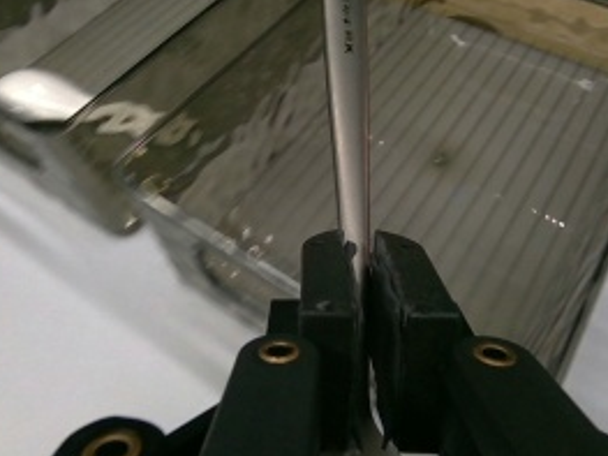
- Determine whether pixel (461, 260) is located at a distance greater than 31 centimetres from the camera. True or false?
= false
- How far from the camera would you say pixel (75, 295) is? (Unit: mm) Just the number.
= 233
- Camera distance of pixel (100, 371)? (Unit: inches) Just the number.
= 8.4
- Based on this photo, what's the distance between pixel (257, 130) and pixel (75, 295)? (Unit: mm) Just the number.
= 115
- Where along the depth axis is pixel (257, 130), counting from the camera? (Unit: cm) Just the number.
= 24.3
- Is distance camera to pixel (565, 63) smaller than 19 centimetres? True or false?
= false
